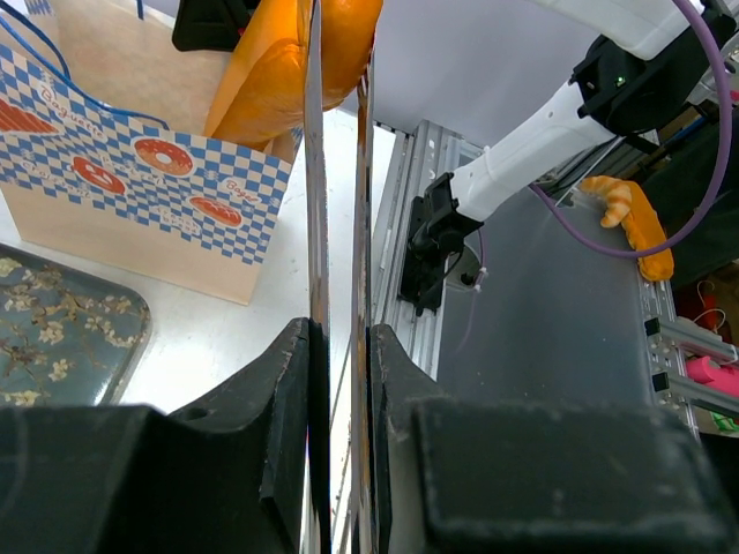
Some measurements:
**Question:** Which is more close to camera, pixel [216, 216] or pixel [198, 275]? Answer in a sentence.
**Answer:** Pixel [216, 216] is closer to the camera.

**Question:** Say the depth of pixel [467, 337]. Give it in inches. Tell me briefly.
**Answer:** Roughly 27.3 in from the viewpoint.

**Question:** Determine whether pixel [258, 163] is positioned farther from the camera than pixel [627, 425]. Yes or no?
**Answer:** yes

